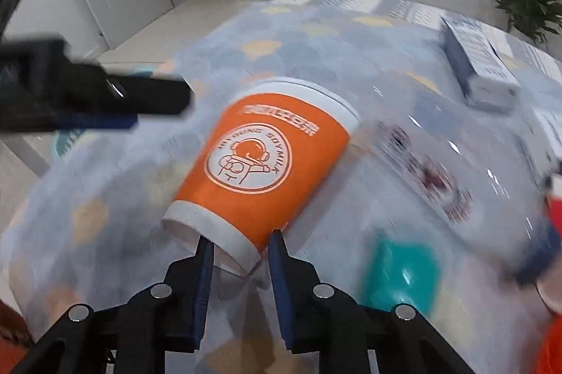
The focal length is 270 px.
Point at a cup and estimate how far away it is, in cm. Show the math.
Pixel: (281, 135)
Edges: (210, 135), (306, 201)
Span in the image = √((306 − 210)² + (201 − 135)²) = 116 px
Actual span ≈ 6.6 cm
Depth = focal length × actual span / span in the image = 270 × 6.6 / 116 = 15.4 cm
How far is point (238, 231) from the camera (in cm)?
12.8
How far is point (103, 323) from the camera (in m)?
0.065
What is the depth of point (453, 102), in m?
0.191
